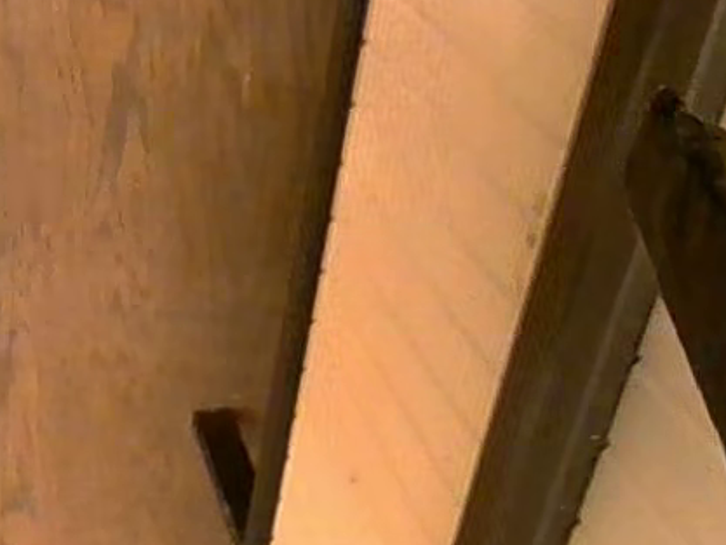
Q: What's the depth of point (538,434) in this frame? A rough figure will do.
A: 254 millimeters
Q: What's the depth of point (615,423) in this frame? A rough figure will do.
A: 243 millimeters
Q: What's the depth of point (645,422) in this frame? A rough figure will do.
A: 235 millimeters
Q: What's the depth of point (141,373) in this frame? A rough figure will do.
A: 558 millimeters
